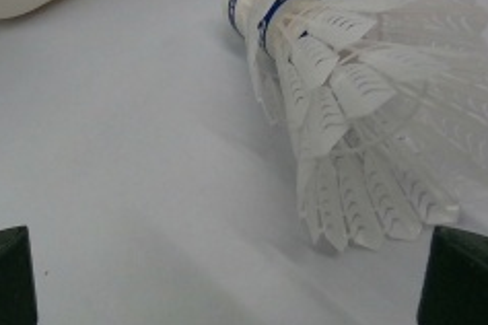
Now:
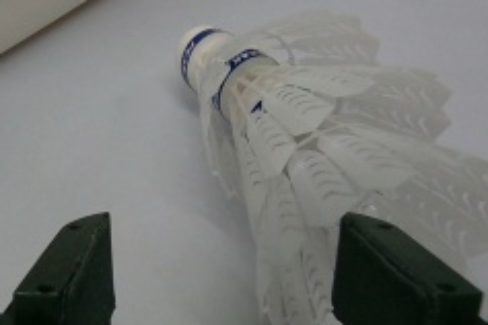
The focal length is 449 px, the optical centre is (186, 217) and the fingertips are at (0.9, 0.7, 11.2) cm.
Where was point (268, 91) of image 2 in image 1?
[313, 19]
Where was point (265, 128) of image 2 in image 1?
[309, 50]
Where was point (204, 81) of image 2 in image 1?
[251, 19]
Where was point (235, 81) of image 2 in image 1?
[281, 17]
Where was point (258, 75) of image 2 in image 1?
[303, 9]
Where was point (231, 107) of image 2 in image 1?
[276, 42]
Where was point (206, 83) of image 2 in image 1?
[253, 20]
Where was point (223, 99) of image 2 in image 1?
[268, 36]
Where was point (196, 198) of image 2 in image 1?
[238, 129]
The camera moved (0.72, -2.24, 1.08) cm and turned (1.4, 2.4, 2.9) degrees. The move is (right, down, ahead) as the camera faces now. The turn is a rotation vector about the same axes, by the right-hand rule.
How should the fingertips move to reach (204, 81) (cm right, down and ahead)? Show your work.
In image 1: (251, 19)
Lens distortion: small
Corrected for the turn = (251, 19) rotated by (-1.4, -2.4, -2.9) degrees = (222, 30)
Disparity in y = 30 - 81 = -51 px
Pixels from centre = 30 - 217 = -187 px
Depth = (focal length * move down - pixels from centre * move ahead) / disparity = (449 * (-2.24) - (-187) * 1.08) / (-51) = (-1005.76 - (-201.96)) / (-51) = -803.8 / (-51) = 15.8 cm
Right of the camera = (x - centre x) * depth / focal length = (204 - 186) * 15.8 / 449 = 0.6 cm
Down from the camera = (y - centre y) * depth / focal length = (81 - 217) * 15.8 / 449 = -4.8 cm
From the fingertips = (right, down, depth) - fingertips = (0.6, -4.8, 15.8) - (0.9, 0.7, 11.2) = (-0.3, -5.5, 4.6) cm
Would closing now pinch that exact spot? no
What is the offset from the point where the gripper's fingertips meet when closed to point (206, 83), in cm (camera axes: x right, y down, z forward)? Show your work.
In image 1: (253, 20)
Lens distortion: small
Corrected for the turn = (253, 20) rotated by (-1.4, -2.4, -2.9) degrees = (224, 31)
Disparity in y = 31 - 83 = -52 px
Pixels from centre = 31 - 217 = -186 px
Depth = (focal length * move down - pixels from centre * move ahead) / disparity = (449 * (-2.24) - (-186) * 1.08) / (-52) = (-1005.76 - (-200.88)) / (-52) = -804.88 / (-52) = 15.5 cm
Right of the camera = (x - centre x) * depth / focal length = (206 - 186) * 15.5 / 449 = 0.7 cm
Down from the camera = (y - centre y) * depth / focal length = (83 - 217) * 15.5 / 449 = -4.6 cm
From the fingertips = (right, down, depth) - fingertips = (0.7, -4.6, 15.5) - (0.9, 0.7, 11.2) = (-0.2, -5.3, 4.3) cm
Would closing now pinch that exact spot? no
